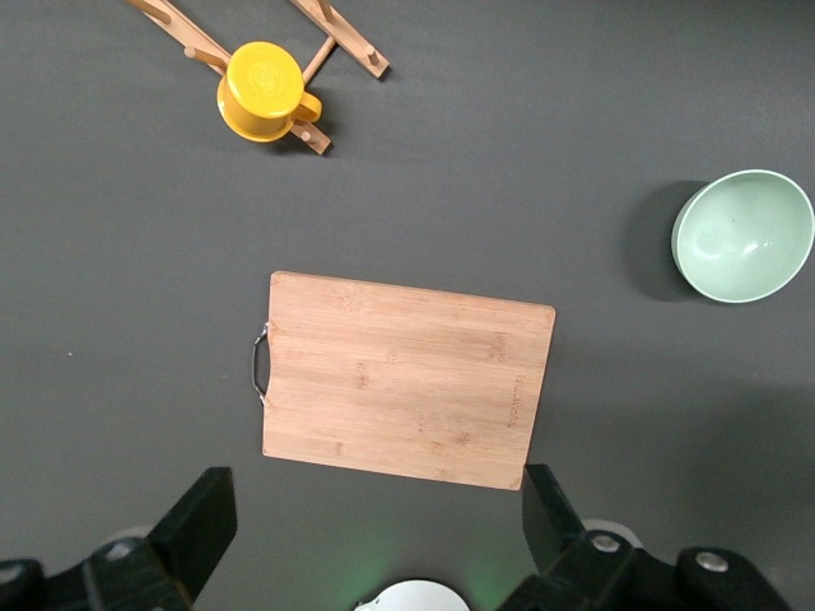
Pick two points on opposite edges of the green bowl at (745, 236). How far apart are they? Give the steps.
Physical span ≈ 12.9 cm
Edge pixels: (710, 184), (780, 289)
Span in the image = √((780 − 710)² + (289 − 184)²) = 126 px
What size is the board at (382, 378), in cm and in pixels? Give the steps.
Physical span ≈ 32.3 cm
Edge pixels: (271, 364), (538, 399)
Span in the image = √((538 − 271)² + (399 − 364)²) = 269 px
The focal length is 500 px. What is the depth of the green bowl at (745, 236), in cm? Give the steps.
Distance from the camera = focal length × physical span / span in the image = 500 × 12.9 / 126 = 51.2 cm
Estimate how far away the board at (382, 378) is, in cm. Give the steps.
Distance from the camera = focal length × physical span / span in the image = 500 × 32.3 / 269 = 60.0 cm
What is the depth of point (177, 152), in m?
0.554
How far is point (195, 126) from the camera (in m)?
0.547
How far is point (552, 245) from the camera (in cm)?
55.6
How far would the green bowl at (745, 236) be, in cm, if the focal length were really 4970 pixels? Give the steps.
Distance from the camera = focal length × physical span / span in the image = 4970 × 12.9 / 126 = 508.8 cm
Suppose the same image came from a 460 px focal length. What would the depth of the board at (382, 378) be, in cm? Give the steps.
Distance from the camera = focal length × physical span / span in the image = 460 × 32.3 / 269 = 55.2 cm
